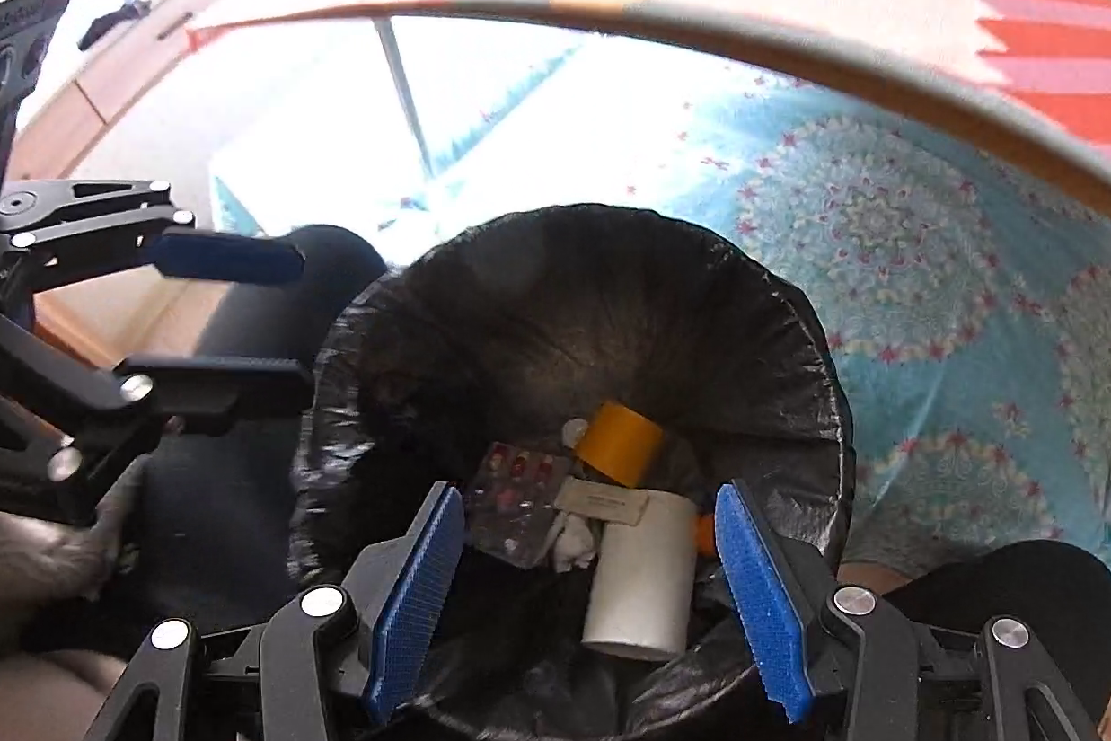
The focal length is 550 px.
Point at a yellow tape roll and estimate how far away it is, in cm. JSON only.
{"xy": [623, 445], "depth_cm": 32.3}
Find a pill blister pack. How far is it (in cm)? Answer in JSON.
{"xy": [511, 495], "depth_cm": 34.1}
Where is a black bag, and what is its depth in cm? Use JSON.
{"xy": [583, 279], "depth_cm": 27.4}
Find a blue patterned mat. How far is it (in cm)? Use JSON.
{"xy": [960, 279], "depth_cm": 35.7}
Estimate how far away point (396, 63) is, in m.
0.355
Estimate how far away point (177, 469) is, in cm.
23.0
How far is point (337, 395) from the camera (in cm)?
23.3
